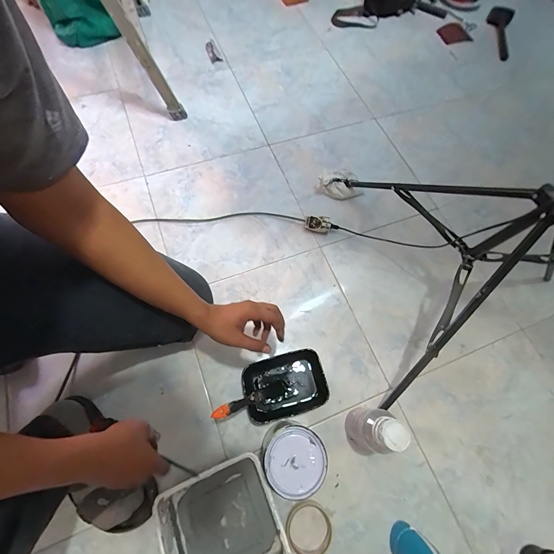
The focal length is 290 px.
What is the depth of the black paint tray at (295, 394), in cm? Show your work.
Endpoints: (243, 397), (324, 373)
Real size ≈ 18.4 cm
Size in pixels = √((324 − 243)² + (397 − 373)²) = 84 px
Distance = focal length × real size ÷ size in pixels = 290 × 18.4 ÷ 84 = 63.5 cm
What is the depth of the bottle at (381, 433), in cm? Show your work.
Endpoints: (345, 431), (409, 431)
Real size ≈ 12.3 cm
Size in pixels = 409 − 345 = 64 px
Distance = focal length × real size ÷ size in pixels = 290 × 12.3 ÷ 64 = 55.7 cm
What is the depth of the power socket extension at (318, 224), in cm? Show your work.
Endpoints: (304, 222), (331, 227)
Real size ≈ 7.5 cm
Size in pixels = √((331 − 304)² + (227 − 222)²) = 27 px
Distance = focal length × real size ÷ size in pixels = 290 × 7.5 ÷ 27 = 80.6 cm
